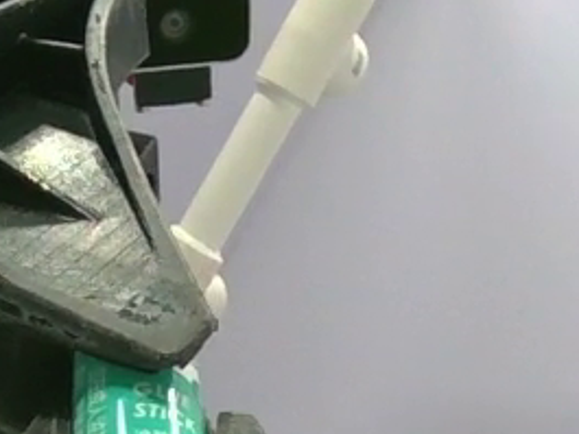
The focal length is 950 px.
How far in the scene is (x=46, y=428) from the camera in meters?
0.130

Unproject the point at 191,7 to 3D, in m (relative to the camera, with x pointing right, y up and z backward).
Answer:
(-0.027, 0.056, -0.261)

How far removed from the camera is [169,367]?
0.130 meters

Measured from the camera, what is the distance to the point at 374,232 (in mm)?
890

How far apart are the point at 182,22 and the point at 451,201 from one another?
0.623 m

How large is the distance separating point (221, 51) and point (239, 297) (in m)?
0.688

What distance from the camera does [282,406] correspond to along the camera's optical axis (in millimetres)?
878

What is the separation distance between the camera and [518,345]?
785 millimetres

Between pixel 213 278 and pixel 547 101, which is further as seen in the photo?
pixel 547 101

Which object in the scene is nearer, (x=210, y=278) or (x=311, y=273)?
(x=210, y=278)

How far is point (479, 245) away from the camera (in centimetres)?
83.3

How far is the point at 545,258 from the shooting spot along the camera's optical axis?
79.9 centimetres

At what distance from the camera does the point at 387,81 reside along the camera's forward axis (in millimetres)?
936

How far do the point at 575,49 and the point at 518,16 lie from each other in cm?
6.6

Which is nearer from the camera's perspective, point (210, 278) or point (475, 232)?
point (210, 278)

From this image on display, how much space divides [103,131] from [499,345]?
2.183 feet

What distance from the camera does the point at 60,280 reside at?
0.455ft

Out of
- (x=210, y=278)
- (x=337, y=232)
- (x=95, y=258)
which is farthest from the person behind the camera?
(x=337, y=232)

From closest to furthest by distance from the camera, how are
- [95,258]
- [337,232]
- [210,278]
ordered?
[95,258] → [210,278] → [337,232]

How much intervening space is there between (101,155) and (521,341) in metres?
0.663

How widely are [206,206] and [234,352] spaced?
458mm

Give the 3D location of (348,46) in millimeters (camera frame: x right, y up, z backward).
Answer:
(28, 85, -498)

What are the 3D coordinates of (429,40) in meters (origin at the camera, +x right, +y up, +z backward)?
(0.127, 0.163, -0.924)
